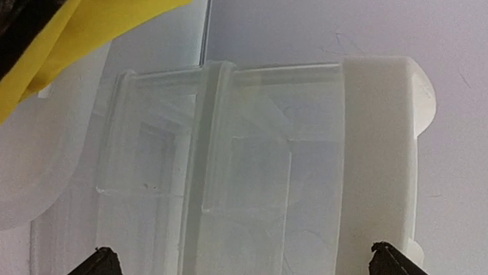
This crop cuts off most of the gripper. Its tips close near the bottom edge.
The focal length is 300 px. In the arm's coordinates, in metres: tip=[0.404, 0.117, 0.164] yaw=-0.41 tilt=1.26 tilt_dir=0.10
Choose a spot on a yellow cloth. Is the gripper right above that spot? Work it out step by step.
Yellow cloth: at (106, 4)
Where the gripper would land: (11, 201)
Offset right in the picture ≈ -0.022 m (measured parallel to the ground, though from here the point appears right of the landing spot)
Offset up in the picture ≈ 0.091 m
Picture right, in the arm's axes = (cos(yaw), sin(yaw)) = (cos(-0.41), sin(-0.41)) = (0.917, -0.399)
Picture up, in the arm's axes = (-sin(yaw), cos(yaw)) = (0.399, 0.917)
Move = offset right × picture right + offset up × picture up = -0.022 × (0.917, -0.399) + 0.091 × (0.399, 0.917) = (0.016, 0.092) m
Goal = tip + move = (0.404, 0.117) + (0.016, 0.092) = (0.420, 0.209) m
Distance to move = √(0.016² + 0.092²) = 0.093 m
Lined up (within 0.02 m)? 0.093 ≥ 0.02, so no
